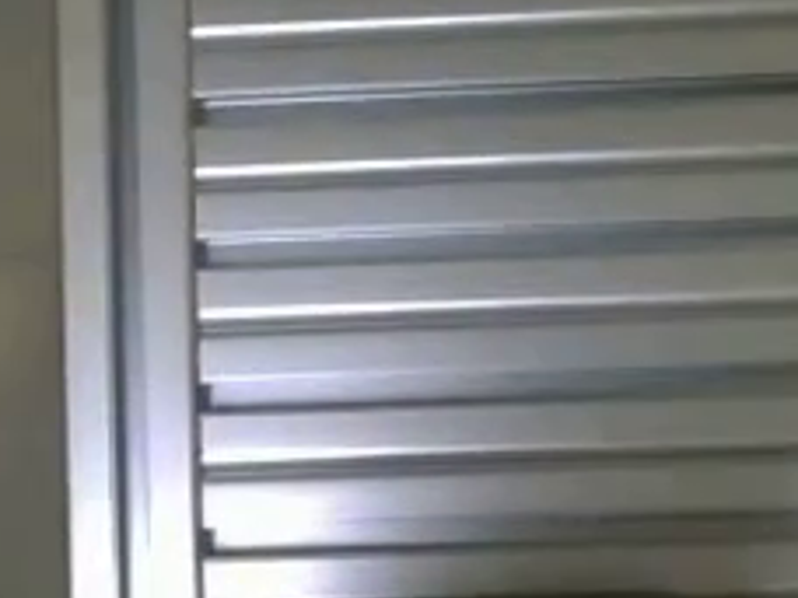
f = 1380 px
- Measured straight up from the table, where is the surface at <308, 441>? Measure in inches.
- Relative to the table, the height of the surface at <308, 441> is 0.0 inches.
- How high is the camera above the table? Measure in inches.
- The lens's height over the table is 14.8 inches.
